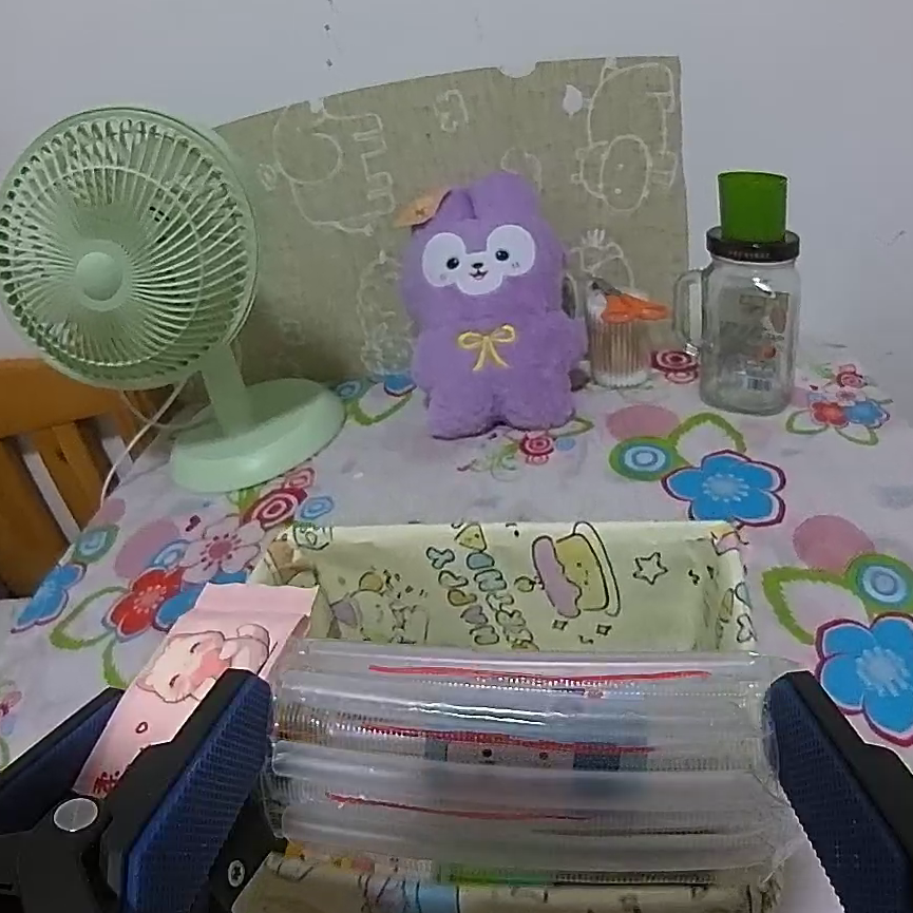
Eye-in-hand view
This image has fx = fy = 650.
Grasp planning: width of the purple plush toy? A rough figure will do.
12 centimetres.
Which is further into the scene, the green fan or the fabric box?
The green fan.
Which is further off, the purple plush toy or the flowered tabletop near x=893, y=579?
The purple plush toy.
